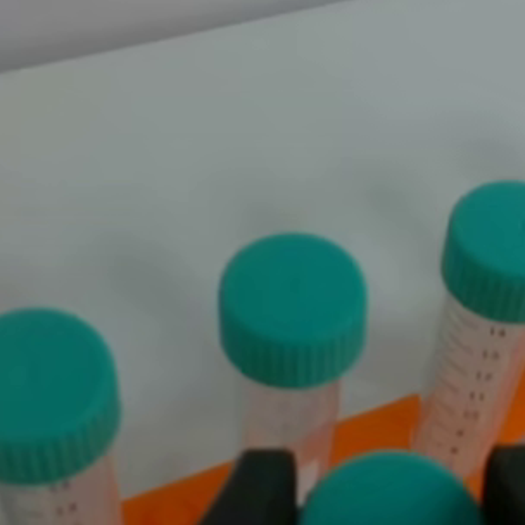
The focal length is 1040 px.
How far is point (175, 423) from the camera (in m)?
0.270
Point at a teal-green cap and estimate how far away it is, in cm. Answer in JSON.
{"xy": [31, 384], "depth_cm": 13.3}
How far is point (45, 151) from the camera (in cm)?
33.1
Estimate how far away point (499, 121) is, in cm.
36.2
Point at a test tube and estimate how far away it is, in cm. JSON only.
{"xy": [512, 258], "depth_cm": 15.3}
